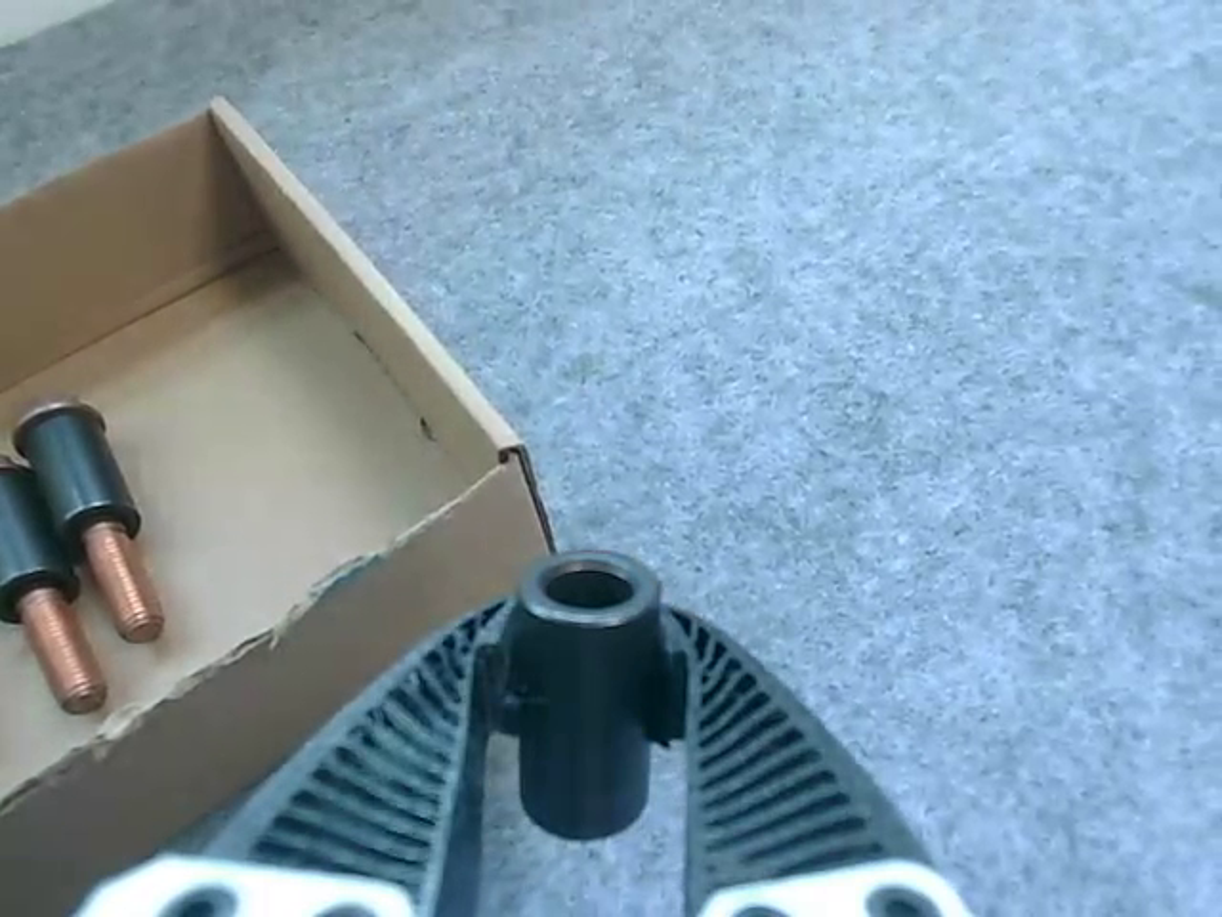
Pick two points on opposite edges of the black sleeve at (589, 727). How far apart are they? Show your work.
True size ≈ 4.1 cm
Edge pixels: (589, 553), (589, 839)
Size in the image = 839 - 553 = 286 px
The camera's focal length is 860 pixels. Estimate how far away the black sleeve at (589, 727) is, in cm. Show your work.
Depth = focal length · true size / size in the image = 860 · 4.1 / 286 = 12.3 cm
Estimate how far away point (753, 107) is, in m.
0.294
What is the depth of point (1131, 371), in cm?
22.3
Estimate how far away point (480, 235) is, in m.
0.269
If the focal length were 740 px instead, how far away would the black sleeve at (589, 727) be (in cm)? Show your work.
Depth = focal length · true size / size in the image = 740 · 4.1 / 286 = 10.6 cm
